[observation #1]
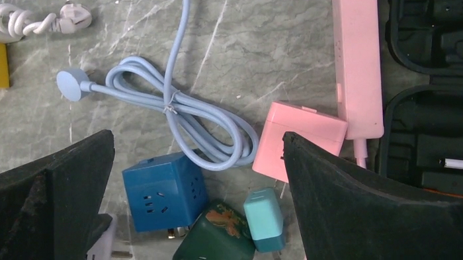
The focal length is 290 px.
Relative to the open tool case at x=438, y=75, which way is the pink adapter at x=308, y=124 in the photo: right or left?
left

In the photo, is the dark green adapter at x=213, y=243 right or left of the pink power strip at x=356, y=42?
left

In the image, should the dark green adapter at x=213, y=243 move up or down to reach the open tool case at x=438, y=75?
up

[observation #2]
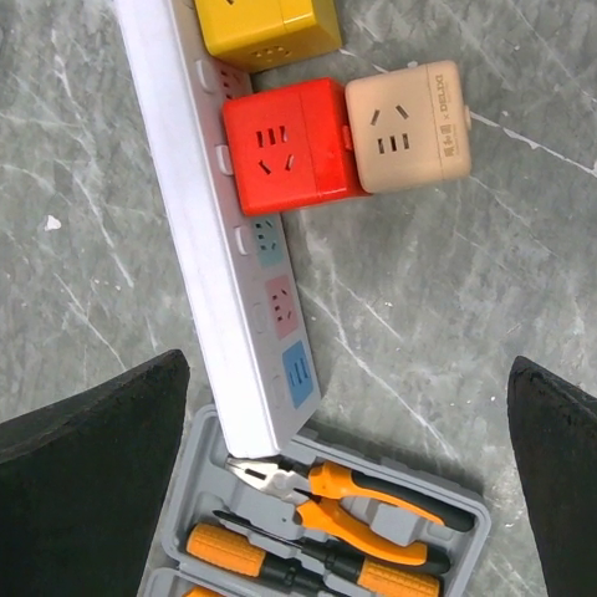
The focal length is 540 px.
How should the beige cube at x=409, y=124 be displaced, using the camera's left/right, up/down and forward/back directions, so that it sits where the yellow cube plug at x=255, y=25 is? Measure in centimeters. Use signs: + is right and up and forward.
(-7.5, 4.6, -0.8)

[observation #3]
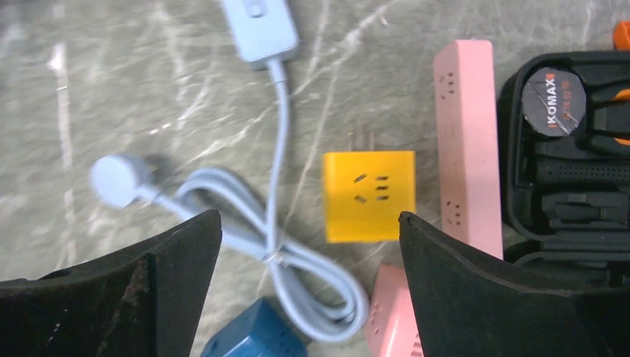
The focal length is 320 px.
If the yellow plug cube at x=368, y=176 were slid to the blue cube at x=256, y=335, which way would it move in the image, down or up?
down

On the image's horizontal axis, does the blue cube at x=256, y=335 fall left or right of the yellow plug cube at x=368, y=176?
left

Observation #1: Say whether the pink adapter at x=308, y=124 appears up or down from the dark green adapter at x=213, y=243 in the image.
up

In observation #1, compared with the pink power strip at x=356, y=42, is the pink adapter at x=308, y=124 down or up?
down

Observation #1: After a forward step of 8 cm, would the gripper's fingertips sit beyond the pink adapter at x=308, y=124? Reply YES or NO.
YES

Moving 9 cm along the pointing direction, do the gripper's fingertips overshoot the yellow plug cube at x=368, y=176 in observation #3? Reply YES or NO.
YES

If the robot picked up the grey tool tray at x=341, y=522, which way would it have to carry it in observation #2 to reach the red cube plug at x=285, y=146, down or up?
up

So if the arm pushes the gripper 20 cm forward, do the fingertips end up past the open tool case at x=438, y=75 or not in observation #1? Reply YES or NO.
YES

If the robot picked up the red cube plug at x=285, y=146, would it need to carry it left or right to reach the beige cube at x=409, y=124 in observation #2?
right

